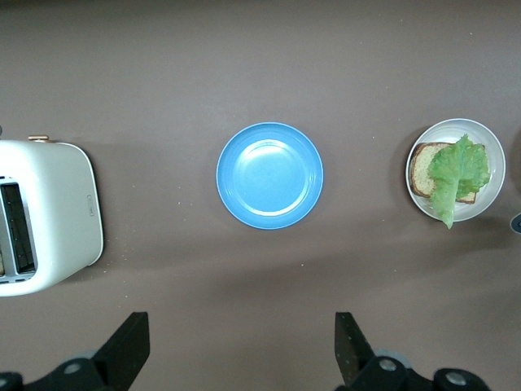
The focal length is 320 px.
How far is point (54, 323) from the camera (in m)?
0.620
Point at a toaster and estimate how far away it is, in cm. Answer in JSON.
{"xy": [51, 231], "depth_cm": 44.8}
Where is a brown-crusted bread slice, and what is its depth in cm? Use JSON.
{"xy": [422, 185], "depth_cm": 60.3}
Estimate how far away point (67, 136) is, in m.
0.581
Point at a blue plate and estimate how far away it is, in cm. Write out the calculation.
Pixel: (270, 171)
Edge pixels: (269, 122), (269, 229)
Span in pixels = 229 − 122 = 107 px
Real span ≈ 19.9 cm
Distance = focal length × real span / span in pixels = 320 × 19.9 / 107 = 59.5 cm
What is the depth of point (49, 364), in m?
0.630
